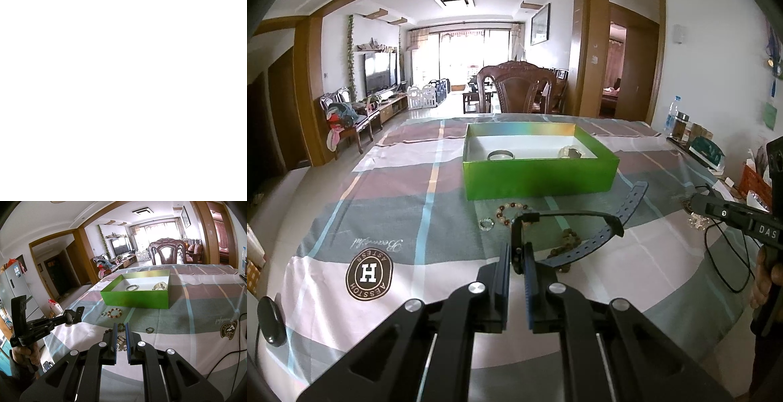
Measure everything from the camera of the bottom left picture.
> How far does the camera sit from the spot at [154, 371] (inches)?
1.8
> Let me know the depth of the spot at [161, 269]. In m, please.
0.627
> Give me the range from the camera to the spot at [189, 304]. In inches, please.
10.7
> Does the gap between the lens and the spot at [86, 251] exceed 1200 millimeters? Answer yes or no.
yes
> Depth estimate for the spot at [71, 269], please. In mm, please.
3774
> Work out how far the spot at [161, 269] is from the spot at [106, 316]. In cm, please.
52.7
